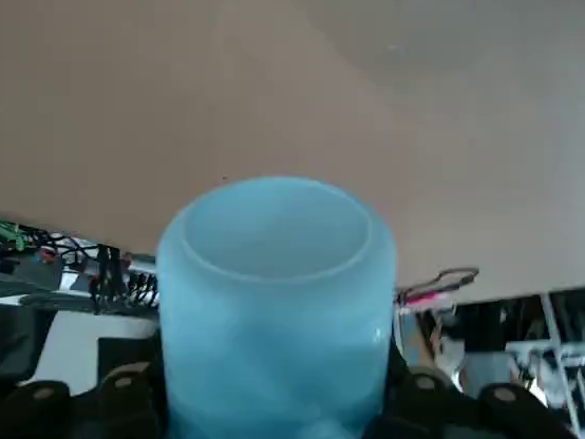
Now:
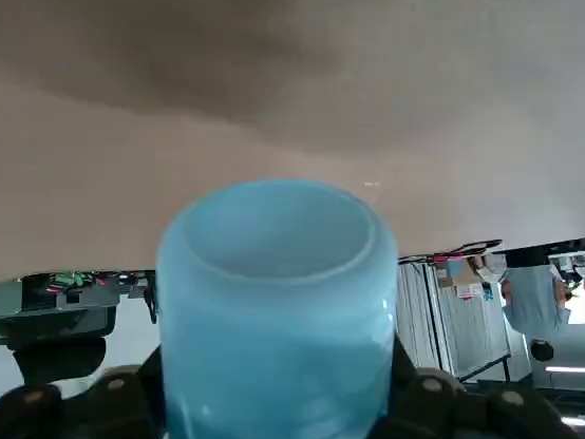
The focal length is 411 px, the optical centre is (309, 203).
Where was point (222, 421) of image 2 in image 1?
moved
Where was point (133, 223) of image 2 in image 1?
[121, 79]
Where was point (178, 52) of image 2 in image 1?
out of view
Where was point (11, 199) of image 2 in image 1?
out of view
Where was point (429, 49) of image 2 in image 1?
out of view
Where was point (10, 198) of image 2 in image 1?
out of view
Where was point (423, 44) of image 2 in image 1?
out of view
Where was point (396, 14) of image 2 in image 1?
out of view
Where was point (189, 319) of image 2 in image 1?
moved
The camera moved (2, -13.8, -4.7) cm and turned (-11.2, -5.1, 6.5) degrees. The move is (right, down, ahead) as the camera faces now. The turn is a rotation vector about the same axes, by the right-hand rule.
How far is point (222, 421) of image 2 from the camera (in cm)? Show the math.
Same point in image 1: it moved, so can't triangulate
Estimated depth ≈ 9.4 cm
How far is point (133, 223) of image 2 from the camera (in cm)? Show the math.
Same point in image 1: (121, 79)
Lens distortion: small
Corrected for the turn = (121, 79) rotated by (11.2, 5.1, -6.5) degrees = (134, 13)
Shift in y = 13 - 223 = -210 px
Pixels from centre = 13 - 203 = -190 px
Depth = (focal length * move down - pixels from centre * move ahead) / shift = (411 * (-13.8) - (-190) * (-4.7)) / (-210) = (-5671.8 - 893) / (-210) = -6564.8 / (-210) = 31.3 cm
